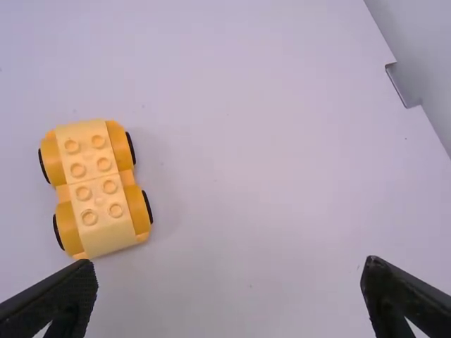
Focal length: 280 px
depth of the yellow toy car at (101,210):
17.3 cm
